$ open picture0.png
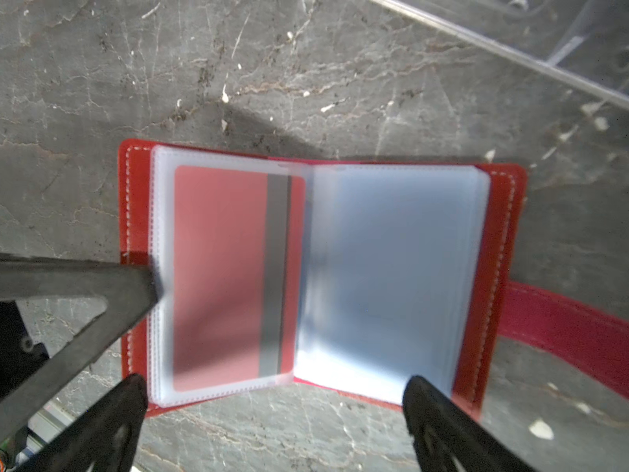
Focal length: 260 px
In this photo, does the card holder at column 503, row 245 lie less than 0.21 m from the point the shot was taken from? Yes
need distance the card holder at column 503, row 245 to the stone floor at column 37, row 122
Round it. I'd say 0.27 m.
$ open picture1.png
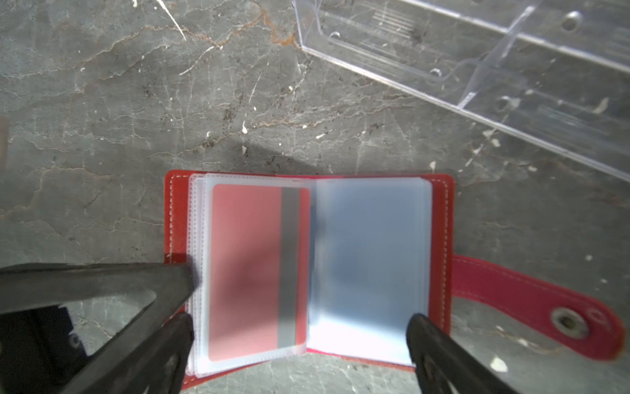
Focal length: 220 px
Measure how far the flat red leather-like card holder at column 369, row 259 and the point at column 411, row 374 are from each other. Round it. My estimate is 0.07 m.
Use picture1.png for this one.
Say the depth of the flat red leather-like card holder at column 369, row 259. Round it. Its depth is about 0.12 m.
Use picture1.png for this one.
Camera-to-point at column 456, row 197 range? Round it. 0.12 m from the camera.
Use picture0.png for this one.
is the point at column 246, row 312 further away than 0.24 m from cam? No
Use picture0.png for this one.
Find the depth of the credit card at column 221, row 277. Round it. Looks like 0.10 m.
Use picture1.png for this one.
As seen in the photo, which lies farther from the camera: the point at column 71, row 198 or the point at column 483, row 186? The point at column 71, row 198 is more distant.
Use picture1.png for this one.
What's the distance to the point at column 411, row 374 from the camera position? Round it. The point at column 411, row 374 sits about 0.13 m away.
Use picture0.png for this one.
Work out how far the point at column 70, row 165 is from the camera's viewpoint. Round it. It's 0.15 m away.
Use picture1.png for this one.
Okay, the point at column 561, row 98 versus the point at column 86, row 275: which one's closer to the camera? The closer one is the point at column 86, row 275.
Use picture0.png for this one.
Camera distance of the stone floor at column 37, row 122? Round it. Depth: 0.16 m.
